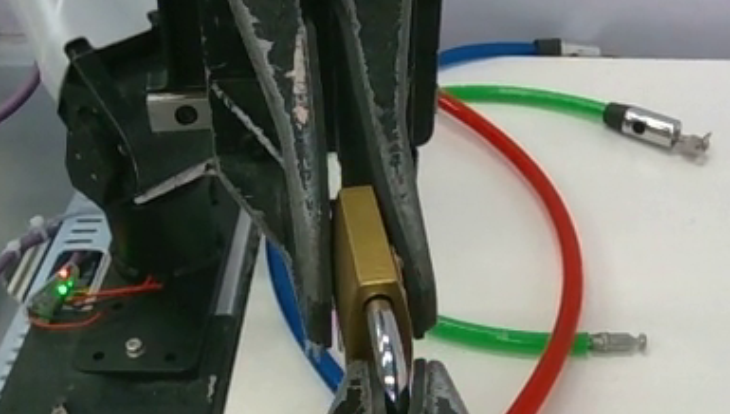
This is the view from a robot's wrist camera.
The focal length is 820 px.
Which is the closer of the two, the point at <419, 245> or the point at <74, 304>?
the point at <419, 245>

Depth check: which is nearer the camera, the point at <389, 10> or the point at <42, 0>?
the point at <389, 10>

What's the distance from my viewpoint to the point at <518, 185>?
roughly 58.4 cm

